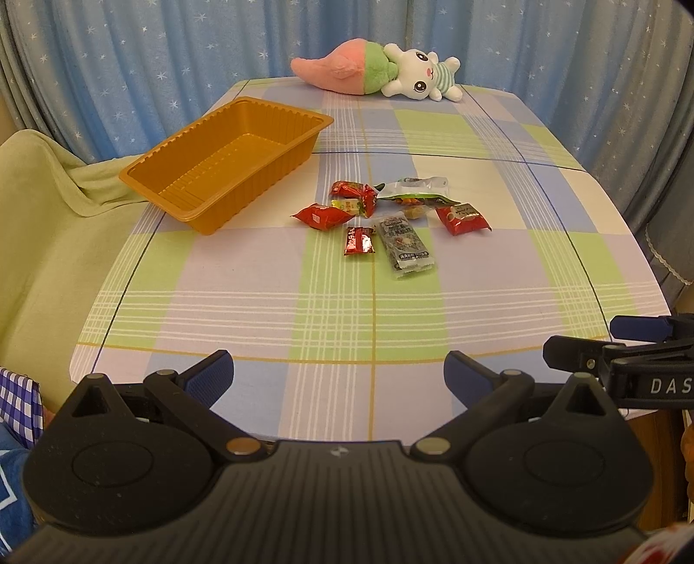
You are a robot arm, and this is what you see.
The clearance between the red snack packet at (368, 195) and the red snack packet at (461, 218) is 7.7 centimetres.
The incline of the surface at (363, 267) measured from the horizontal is 0 degrees.
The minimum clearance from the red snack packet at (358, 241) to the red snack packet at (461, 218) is 8.8 centimetres.
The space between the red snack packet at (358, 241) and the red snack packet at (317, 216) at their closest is 1.1 centimetres.
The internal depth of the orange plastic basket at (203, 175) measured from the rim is 6.4 centimetres.
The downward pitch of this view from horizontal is 54 degrees.
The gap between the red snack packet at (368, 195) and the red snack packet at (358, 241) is 3.3 centimetres.
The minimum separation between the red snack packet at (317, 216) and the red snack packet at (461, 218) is 10.7 centimetres.
